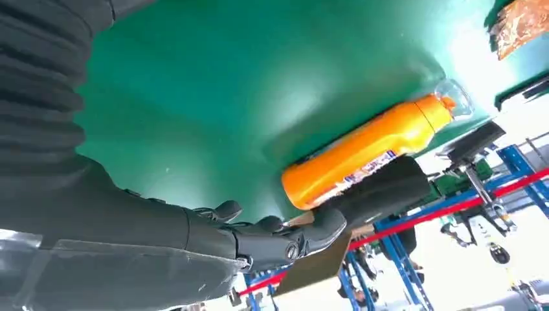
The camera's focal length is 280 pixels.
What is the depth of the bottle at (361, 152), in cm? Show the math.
Actual size ≈ 28.8 cm
Opposite edges: (286, 193), (467, 96)
Apparent size = √((467 - 286)² + (193 - 96)²) = 205 px
Distance = focal length × actual size / apparent size = 280 × 28.8 / 205 = 39.3 cm
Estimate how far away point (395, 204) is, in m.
0.63
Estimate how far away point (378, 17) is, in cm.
24.6
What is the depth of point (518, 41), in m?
0.35
